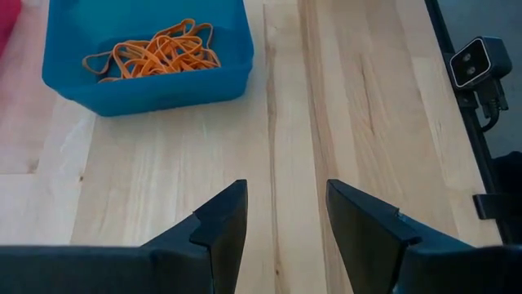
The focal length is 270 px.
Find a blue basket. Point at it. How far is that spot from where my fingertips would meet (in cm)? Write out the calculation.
Where the fingertips would meet: at (287, 196), depth ≈ 11.0 cm
Blue basket: at (91, 24), depth ≈ 29.4 cm
Ahead = object depth - fingertip depth = 29.4 - 11.0 = 18.4 cm
Right of the fingertips ≈ -20.3 cm
Down from the fingertips ≈ -16.0 cm
Distance = sqrt(ahead^2 + right^2 + down^2) = sqrt(18.4^2 + (-20.3)^2 + (-16.0)^2) = 31.7 cm
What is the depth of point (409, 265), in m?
0.056
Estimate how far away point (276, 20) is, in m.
0.347
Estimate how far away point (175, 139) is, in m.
0.281
